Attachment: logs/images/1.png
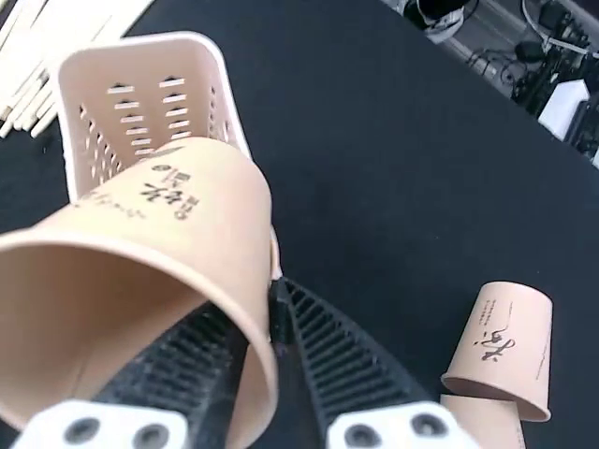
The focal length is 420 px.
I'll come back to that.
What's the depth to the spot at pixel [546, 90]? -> about 44.2 inches
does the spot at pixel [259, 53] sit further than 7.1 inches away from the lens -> yes
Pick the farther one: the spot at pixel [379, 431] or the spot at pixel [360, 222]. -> the spot at pixel [360, 222]
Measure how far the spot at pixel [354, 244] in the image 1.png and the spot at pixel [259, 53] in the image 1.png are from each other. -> about 7.4 inches
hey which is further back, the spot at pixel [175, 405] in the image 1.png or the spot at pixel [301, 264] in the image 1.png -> the spot at pixel [301, 264] in the image 1.png
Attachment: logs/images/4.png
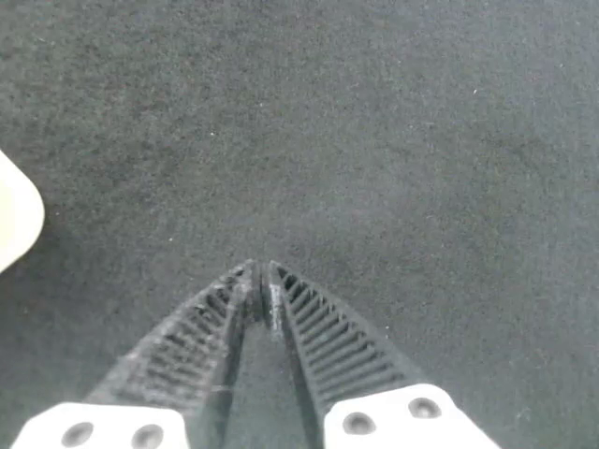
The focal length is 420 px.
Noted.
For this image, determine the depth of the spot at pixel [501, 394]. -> about 6.8 inches
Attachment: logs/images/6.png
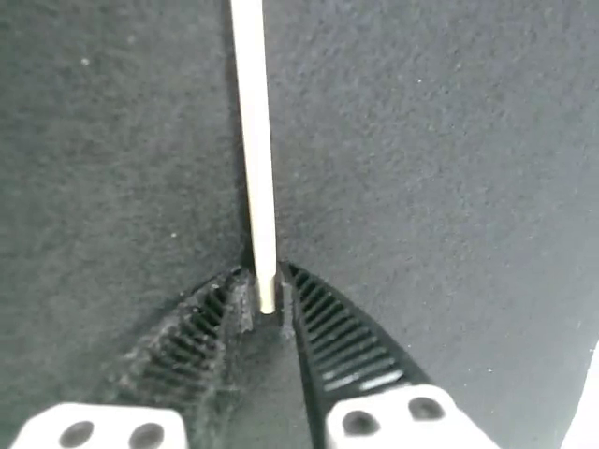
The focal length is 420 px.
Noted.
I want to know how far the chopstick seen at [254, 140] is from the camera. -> about 4.4 inches
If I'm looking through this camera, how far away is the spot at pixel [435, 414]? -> about 3.1 inches
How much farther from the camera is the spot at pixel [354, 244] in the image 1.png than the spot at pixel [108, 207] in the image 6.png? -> 10.2 inches
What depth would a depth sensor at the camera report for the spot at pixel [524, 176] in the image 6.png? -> about 6.4 inches
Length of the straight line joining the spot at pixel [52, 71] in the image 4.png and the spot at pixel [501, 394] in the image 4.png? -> about 8.6 inches
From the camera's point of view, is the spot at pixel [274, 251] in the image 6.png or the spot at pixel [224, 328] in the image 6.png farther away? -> the spot at pixel [274, 251] in the image 6.png
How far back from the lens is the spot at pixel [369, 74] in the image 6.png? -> about 4.7 inches
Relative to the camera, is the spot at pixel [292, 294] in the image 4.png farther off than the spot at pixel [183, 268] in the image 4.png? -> no
